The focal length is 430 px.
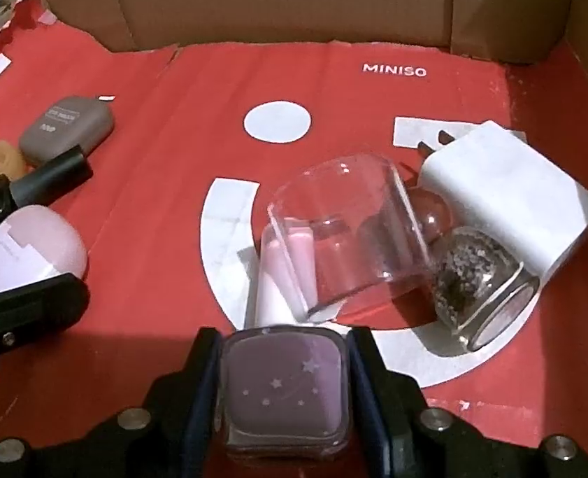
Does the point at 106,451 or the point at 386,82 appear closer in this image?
the point at 106,451

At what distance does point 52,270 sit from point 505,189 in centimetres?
16.0

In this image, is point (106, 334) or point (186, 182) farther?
point (186, 182)

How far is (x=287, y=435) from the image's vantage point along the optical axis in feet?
0.307

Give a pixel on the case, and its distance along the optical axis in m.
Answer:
(33,249), 0.138 m

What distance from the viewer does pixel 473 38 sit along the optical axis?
20.9cm

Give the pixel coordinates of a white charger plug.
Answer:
(505, 193)

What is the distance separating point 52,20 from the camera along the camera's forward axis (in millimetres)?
252

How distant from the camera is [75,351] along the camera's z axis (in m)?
0.138

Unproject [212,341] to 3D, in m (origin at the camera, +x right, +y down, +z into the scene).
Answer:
(-0.021, 0.027, 0.109)

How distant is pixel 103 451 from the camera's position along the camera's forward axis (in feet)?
0.217

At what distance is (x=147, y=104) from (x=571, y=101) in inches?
8.92

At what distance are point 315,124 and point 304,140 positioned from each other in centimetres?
1.2

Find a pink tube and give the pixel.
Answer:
(281, 277)

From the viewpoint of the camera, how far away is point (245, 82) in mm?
226

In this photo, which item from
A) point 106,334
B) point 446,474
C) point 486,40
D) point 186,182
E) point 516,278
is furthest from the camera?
point 486,40

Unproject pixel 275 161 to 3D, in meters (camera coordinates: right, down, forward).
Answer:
(-0.008, -0.034, 0.187)

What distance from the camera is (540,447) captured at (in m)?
0.068

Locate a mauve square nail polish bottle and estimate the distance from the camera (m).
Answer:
(284, 389), 0.101 m

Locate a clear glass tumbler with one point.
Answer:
[344,228]

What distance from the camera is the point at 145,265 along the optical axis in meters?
0.159
